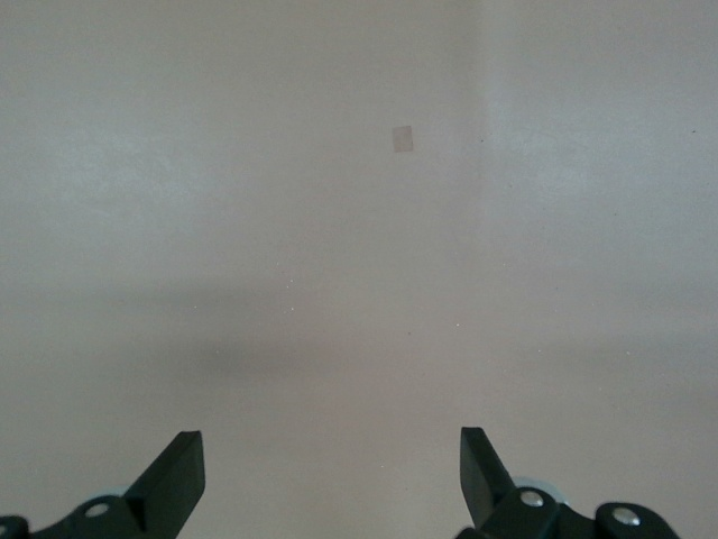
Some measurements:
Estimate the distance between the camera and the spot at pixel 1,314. Somewhere near 575 mm.
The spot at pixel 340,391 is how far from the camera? 572 mm, roughly.
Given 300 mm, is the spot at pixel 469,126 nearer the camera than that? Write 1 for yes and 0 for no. 0
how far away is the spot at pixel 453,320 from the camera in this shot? The depth is 554 mm.
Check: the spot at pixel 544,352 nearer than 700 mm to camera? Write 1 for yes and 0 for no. 1
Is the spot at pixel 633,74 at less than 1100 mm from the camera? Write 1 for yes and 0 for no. 1
